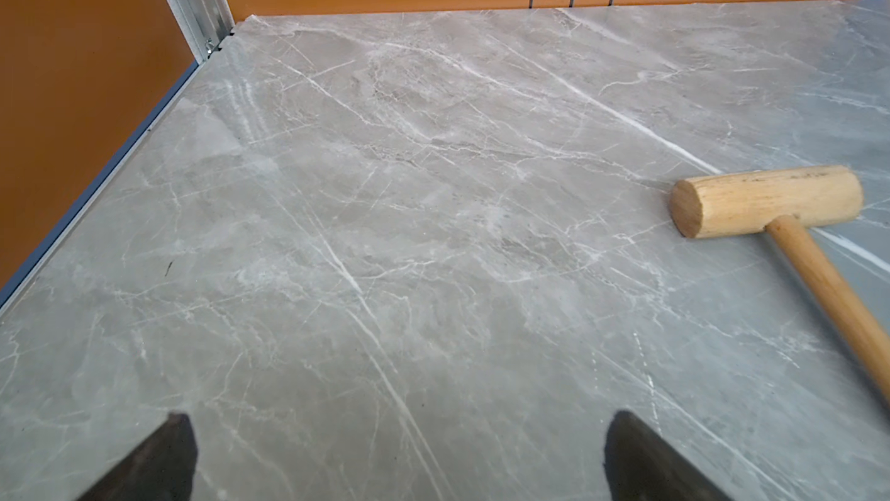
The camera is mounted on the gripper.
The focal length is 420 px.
Determine the lateral and vertical displacement of the end effector required to align it with the wooden mallet at (784, 201) in the gripper's frame.
A) right: 17.5 cm, up: 0.0 cm
B) left: 17.5 cm, up: 0.0 cm
A) right: 17.5 cm, up: 0.0 cm
depth from camera for the wooden mallet at (784, 201)
A) 74.6 cm
B) 9.6 cm
C) 19.0 cm
D) 37.7 cm
C) 19.0 cm
